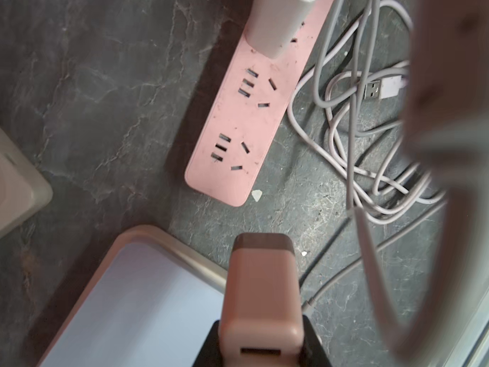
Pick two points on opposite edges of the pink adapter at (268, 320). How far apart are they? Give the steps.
Actual span ≈ 2.5 cm
Opposite edges: (220, 320), (303, 320)
Apparent span = 303 − 220 = 83 px
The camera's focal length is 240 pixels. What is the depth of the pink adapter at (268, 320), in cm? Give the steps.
Depth = focal length × actual span / apparent span = 240 × 2.5 / 83 = 7.2 cm
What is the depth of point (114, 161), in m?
0.170
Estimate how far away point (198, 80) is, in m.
0.174
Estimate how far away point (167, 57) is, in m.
0.168
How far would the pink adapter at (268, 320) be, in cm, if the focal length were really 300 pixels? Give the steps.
Depth = focal length × actual span / apparent span = 300 × 2.5 / 83 = 9.0 cm
